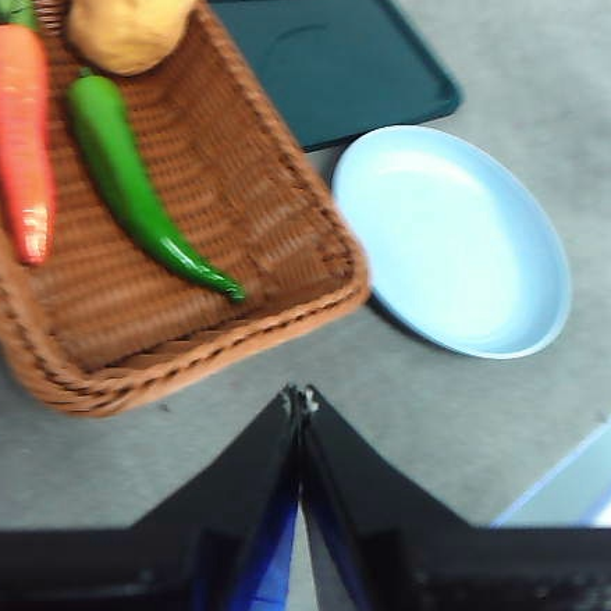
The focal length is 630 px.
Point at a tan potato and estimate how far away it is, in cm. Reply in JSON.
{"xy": [132, 3], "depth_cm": 36.8}
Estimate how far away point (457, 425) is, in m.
0.409
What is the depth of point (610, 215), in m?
0.602
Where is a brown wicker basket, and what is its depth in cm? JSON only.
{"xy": [124, 308], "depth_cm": 34.1}
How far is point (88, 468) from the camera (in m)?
0.307
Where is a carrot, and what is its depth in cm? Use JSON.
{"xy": [10, 125], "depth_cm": 33.1}
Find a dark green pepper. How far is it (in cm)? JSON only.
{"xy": [130, 181], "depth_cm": 34.8}
